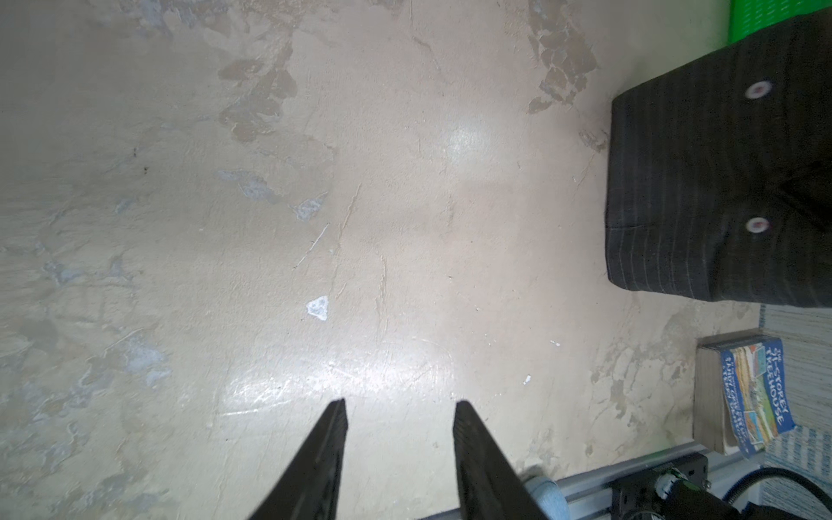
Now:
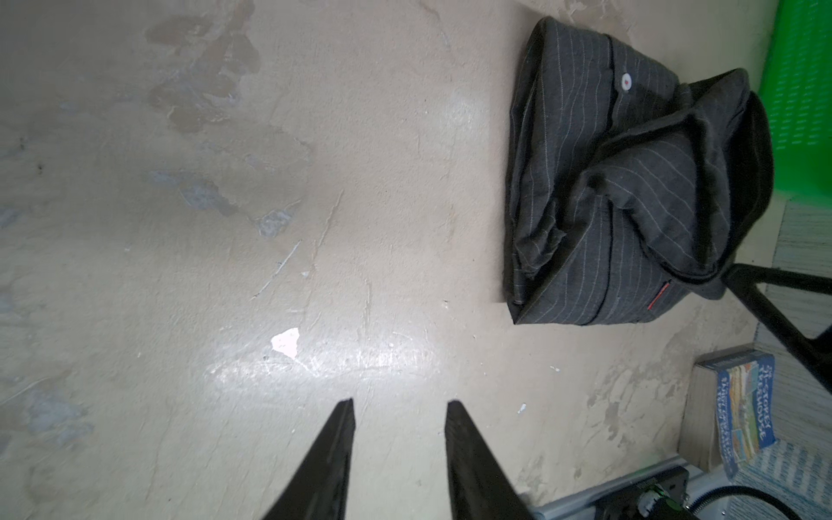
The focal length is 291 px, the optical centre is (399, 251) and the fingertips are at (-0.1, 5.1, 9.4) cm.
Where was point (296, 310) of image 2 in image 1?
[326, 281]
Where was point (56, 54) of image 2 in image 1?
[160, 90]
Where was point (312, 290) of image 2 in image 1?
[338, 264]
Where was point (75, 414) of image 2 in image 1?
[159, 359]
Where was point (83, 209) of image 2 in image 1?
[172, 199]
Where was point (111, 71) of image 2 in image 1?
[194, 100]
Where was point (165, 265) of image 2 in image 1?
[228, 242]
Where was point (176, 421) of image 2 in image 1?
[233, 371]
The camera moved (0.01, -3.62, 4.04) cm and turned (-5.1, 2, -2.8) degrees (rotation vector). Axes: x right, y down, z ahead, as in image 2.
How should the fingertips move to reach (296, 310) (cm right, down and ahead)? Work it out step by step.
Same point in image 1: (326, 281)
Lens distortion: small
Without the rotation = (326, 281) rotated by (5.1, -2, 2.8) degrees = (315, 251)
Disparity in y = 251 - 310 = -59 px
Pixels from centre = 251 - 251 = 0 px
Depth = (focal length * move down - pixels from centre * move ahead) / disparity = (291 * (-3.62) - 0 * 4.04) / (-59) = (-1053.42 - 0) / (-59) = -1053.42 / (-59) = 17.9 cm
Right of the camera ~ -6.3 cm
Down from the camera ~ 3.4 cm
Offset = (right, down, depth) - fingertips = (-6.3, 3.4, 17.9) - (-0.1, 5.1, 9.4) = (-6.2, -1.7, 8.5) cm
Would closing now pinch that exact spot? no
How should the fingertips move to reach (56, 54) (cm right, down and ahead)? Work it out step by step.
Same point in image 1: (160, 90)
Lens distortion: small
Without the rotation = (160, 90) rotated by (5.1, -2, 2.8) degrees = (137, 35)
Disparity in x = 137 - 56 = 81 px
Pixels from centre = 137 - 399 = -262 px
Depth = (focal length * move right - pixels from centre * move ahead) / disparity = (291 * 0.01 - (-262) * 4.04) / 81 = (2.91 - (-1058.48)) / 81 = 1061.39 / 81 = 13.1 cm
Right of the camera ~ -15.5 cm
Down from the camera ~ -8.4 cm
Offset = (right, down, depth) - fingertips = (-15.5, -8.4, 13.1) - (-0.1, 5.1, 9.4) = (-15.4, -13.5, 3.7) cm
Would closing now pinch that exact spot? no
